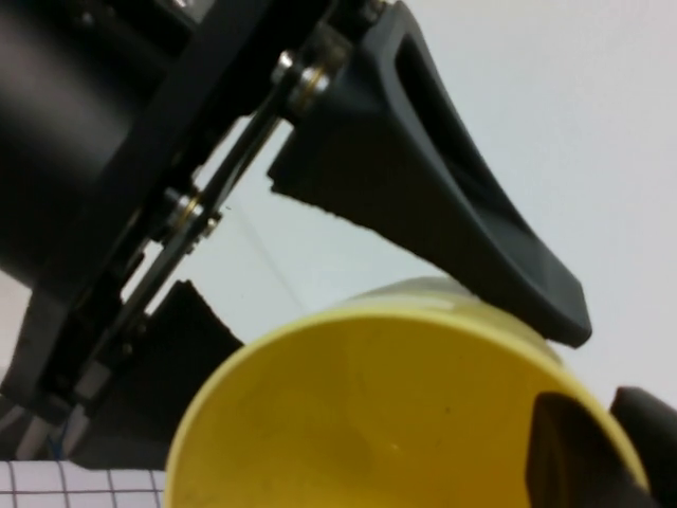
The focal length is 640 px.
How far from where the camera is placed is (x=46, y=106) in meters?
0.117

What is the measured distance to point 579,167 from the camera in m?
0.605

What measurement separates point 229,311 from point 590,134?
49.1cm

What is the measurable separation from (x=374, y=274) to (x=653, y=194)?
38.3 centimetres

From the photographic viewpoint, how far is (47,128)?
11.7 cm

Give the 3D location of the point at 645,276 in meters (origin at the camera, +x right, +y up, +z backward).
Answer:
(0.276, -0.014, -0.564)

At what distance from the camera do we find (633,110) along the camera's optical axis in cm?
57.8

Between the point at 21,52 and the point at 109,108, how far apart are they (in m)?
0.018

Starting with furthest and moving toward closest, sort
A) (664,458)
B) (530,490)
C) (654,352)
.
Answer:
(654,352) → (530,490) → (664,458)

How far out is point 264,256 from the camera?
1.022 m

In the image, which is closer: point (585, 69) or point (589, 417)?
point (589, 417)

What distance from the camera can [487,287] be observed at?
0.421 ft

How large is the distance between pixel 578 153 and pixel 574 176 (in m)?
0.021

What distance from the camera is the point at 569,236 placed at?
0.608 m

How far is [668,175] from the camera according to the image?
55.7cm

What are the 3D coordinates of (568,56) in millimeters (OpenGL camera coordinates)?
(227, 196, -615)

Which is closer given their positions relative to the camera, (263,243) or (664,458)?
(664,458)

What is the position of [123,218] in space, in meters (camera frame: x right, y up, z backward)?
(-0.037, 0.008, -0.115)

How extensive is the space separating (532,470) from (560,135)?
0.560m

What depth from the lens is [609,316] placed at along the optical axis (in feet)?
1.903

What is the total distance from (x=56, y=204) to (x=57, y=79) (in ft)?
0.075

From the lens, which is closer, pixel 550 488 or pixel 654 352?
pixel 550 488

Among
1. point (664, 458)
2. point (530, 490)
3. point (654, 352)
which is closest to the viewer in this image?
point (664, 458)
